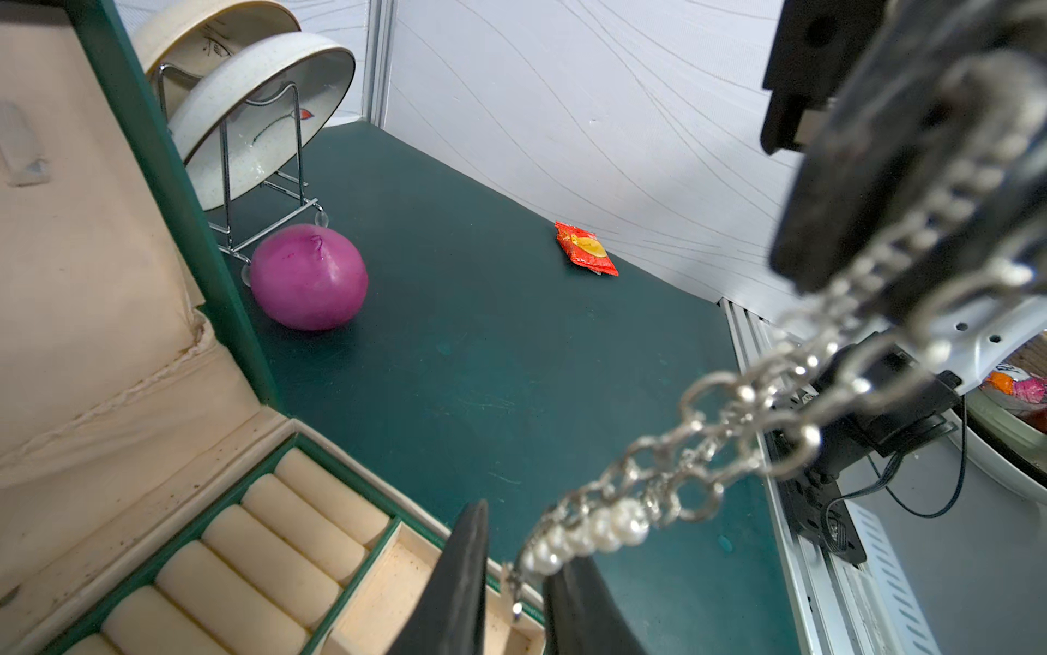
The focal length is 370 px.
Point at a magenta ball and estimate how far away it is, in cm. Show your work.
Location: (307, 265)
Edge pixels: (295, 328), (321, 227)
Span in the image = √((321 - 295)² + (328 - 227)²) = 104 px
Actual span ≈ 7.0 cm
Depth = focal length · actual span / span in the image = 370 · 7.0 / 104 = 24.9 cm
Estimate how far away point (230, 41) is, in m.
0.266
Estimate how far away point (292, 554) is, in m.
0.152
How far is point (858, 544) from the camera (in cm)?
33.9
